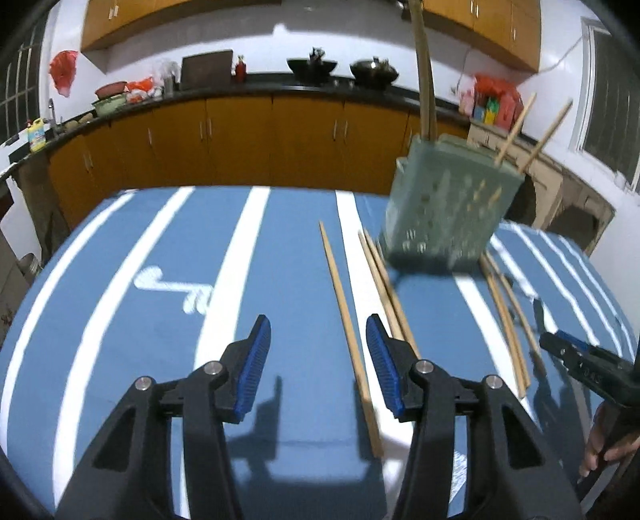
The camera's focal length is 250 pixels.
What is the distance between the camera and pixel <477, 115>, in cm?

142.5 cm

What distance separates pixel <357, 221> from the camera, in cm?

33.3 cm

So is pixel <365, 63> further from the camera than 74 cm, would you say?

yes

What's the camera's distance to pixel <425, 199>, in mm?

211 mm

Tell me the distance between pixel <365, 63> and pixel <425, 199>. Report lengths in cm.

151.2 cm

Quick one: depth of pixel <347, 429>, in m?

0.139 m

